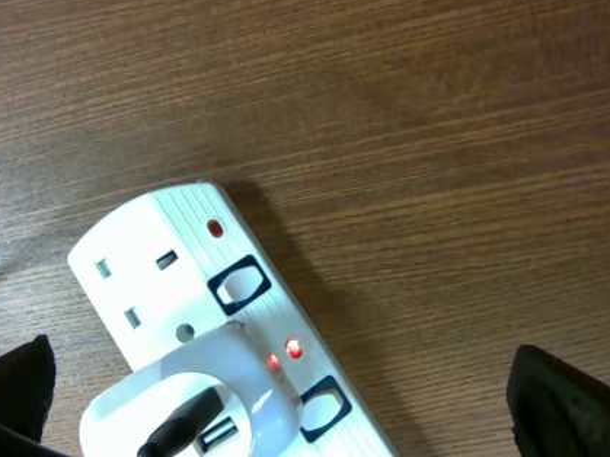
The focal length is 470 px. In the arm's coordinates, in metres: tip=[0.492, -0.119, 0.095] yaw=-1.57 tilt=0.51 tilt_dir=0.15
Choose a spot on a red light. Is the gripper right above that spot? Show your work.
Red light: pixel (294, 350)
Spot straight below the gripper: (302, 303)
Error right in the picture ≈ -0.003 m
Error up in the picture ≈ -0.016 m
Picture right, in the arm's axes = (cos(yaw), sin(yaw)) = (cos(-1.57), sin(-1.57)) = (0.001, -1.000)
Picture up, in the arm's axes = (-sin(yaw), cos(yaw)) = (1.000, 0.001)
Move = error right · picture right + error up · picture up = -0.003 · (0.001, -1.000) + (-0.016) · (1.000, 0.001) = (-0.016, 0.003) m
Target = tip + move = (0.492, -0.119) + (-0.016, 0.003) = (0.476, -0.116) m
Distance to move = √((-0.016)² + 0.003²) = 0.016 m
Lined up (within 0.02 m)? 0.016 < 0.02, so yes
